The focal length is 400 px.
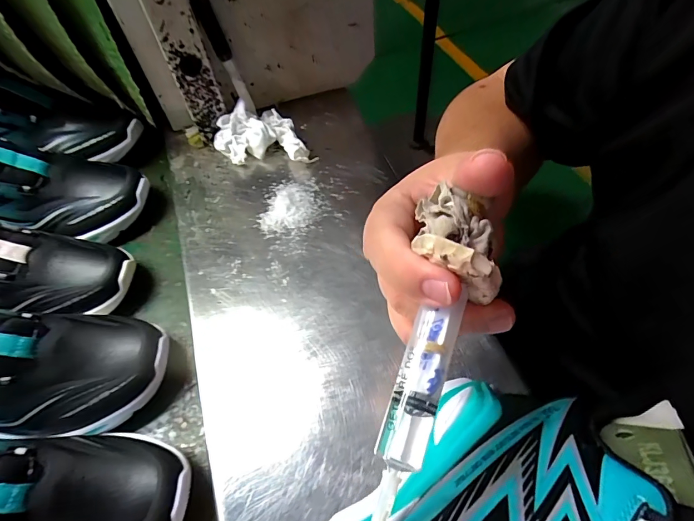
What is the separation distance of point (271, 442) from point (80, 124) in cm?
41.5

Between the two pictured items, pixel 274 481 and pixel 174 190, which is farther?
pixel 174 190

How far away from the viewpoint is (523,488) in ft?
0.513

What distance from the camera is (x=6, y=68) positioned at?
16.13 inches

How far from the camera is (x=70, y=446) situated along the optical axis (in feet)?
0.906

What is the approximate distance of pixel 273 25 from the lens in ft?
1.435

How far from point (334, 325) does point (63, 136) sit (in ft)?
1.246

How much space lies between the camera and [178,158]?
464mm

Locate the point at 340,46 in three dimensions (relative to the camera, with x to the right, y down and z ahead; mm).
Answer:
(-7, -251, 472)

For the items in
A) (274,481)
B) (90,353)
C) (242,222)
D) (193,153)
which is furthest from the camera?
(193,153)

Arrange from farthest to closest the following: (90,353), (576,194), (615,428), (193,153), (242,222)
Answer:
(193,153) → (242,222) → (576,194) → (90,353) → (615,428)

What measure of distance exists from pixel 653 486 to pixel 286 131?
16.69 inches

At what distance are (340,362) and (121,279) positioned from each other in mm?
224

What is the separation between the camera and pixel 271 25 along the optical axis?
0.436 meters

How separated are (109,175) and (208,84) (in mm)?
143

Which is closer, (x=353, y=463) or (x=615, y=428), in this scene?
(x=615, y=428)

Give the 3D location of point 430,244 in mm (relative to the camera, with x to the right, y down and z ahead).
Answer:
(29, -6, 141)

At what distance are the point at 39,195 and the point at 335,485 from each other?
1.273ft

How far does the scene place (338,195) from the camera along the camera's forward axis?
1.384 feet

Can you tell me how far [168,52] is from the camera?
382 mm

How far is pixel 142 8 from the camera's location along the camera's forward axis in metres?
0.351

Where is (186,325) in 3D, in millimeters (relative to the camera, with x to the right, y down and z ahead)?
(-155, 63, 386)

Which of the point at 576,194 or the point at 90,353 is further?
the point at 576,194
